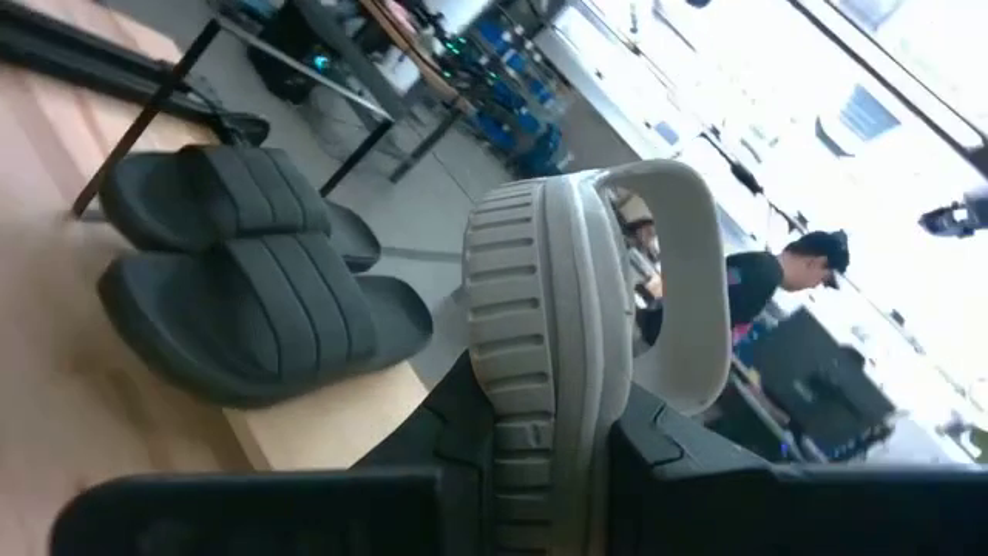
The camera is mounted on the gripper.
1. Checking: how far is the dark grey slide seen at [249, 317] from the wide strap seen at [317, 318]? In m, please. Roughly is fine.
Straight line: 0.04 m.
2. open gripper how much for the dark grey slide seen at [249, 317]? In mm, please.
About 104 mm across.
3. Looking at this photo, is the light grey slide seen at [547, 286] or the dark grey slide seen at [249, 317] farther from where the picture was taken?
Farther: the dark grey slide
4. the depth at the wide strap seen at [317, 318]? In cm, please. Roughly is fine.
The wide strap seen at [317, 318] sits about 32 cm away.
